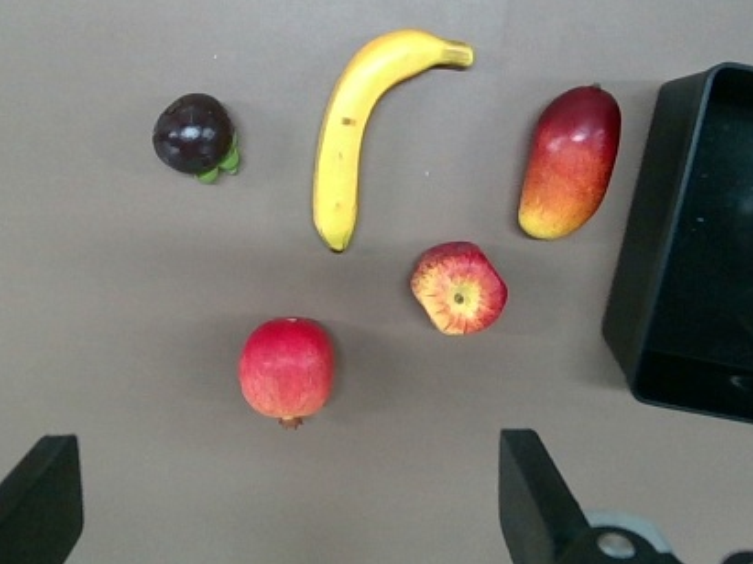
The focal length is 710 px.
A straight line from the banana at column 400, row 54 to the smaller red fruit at column 286, row 359 would be 246 millimeters long.
The real-world width of the smaller red fruit at column 286, row 359 is close to 72 millimeters.
